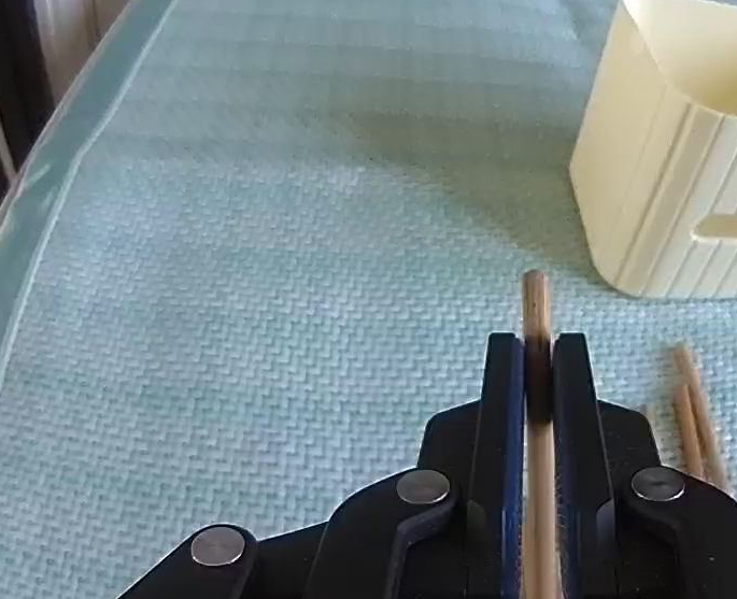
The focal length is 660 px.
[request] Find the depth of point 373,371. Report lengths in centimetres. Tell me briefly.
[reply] I'd estimate 30.9 centimeters.
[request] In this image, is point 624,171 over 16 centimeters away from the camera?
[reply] Yes.
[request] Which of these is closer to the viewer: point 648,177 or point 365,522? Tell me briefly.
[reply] The closer one is point 365,522.
